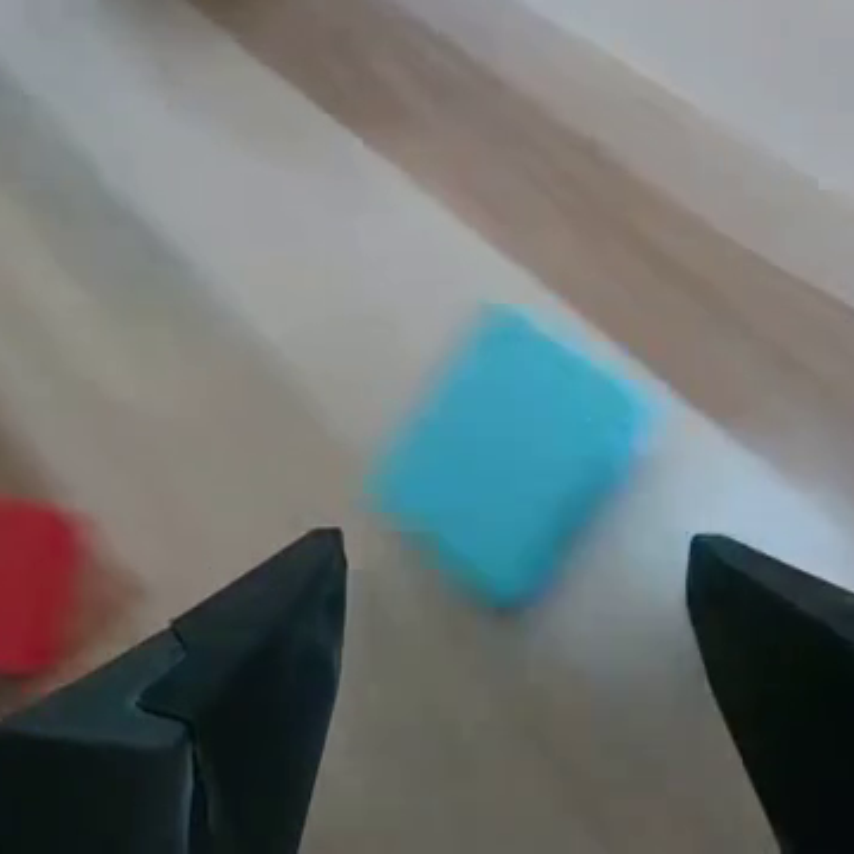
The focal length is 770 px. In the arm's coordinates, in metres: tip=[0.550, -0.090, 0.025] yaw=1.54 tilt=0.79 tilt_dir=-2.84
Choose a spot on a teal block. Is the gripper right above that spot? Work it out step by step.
Teal block: at (508, 451)
Spot straight below the gripper: (528, 568)
Offset right in the picture ~ -0.003 m
Offset up in the picture ~ 0.018 m
Picture right, in the arm's axes = (cos(yaw), sin(yaw)) = (cos(1.54), sin(1.54)) = (0.031, 1.000)
Picture up, in the arm's axes = (-sin(yaw), cos(yaw)) = (-1.000, 0.031)
Move = offset right * picture right + offset up * picture up = -0.003 * (0.031, 1.000) + 0.018 * (-1.000, 0.031) = (-0.018, -0.002) m
Target = tip + move = (0.550, -0.090) + (-0.018, -0.002) = (0.532, -0.092) m
Length of the move = sqrt((-0.018)**2 + (-0.002)**2) = 0.018 m
Lined up (within 0.02 m)? 0.018 < 0.02, so yes
